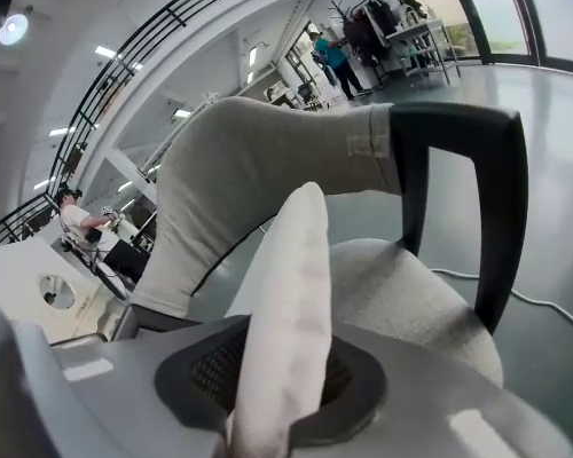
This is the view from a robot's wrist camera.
When point <367, 85> and point <374, 159> are compared by camera distance, the farther is point <367, 85>.
Checking point <146, 134> against point <387, 182>, the farther from the camera turns out to be point <146, 134>.
Between point <201, 123> and point <367, 85>, the distance is four hundred seventeen centimetres.
The camera is separated from point <436, 268> by fifty-one centimetres.
Comparing point <327, 149> and point <201, 123>, the more distant object is point <201, 123>.
